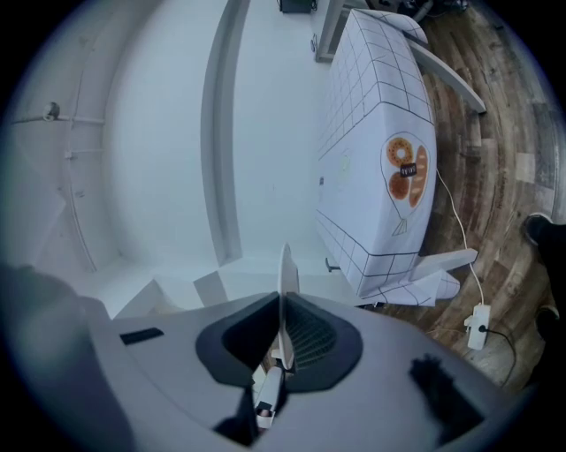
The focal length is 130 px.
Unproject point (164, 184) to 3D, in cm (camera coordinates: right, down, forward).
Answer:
(-71.6, -23.1, 63.4)

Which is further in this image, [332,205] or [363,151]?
[332,205]

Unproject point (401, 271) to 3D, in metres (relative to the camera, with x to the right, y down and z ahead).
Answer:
(0.282, 0.116, 0.248)

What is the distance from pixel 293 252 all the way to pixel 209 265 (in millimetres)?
588

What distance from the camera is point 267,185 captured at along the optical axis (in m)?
0.793

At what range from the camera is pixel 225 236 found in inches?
35.73

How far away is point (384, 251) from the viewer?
237 mm

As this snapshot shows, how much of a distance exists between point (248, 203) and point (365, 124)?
72.9 centimetres

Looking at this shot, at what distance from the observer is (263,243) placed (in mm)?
920

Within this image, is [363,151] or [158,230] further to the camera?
[158,230]

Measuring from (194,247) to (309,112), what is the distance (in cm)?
109.5

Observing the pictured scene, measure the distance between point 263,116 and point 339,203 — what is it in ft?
2.197

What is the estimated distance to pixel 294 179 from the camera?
2.547ft

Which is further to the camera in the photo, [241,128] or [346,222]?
[241,128]

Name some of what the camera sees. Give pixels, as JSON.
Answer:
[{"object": "plate", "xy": [286, 265]}]

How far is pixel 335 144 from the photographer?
1.442 feet

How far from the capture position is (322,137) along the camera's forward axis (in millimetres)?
628

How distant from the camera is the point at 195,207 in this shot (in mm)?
684
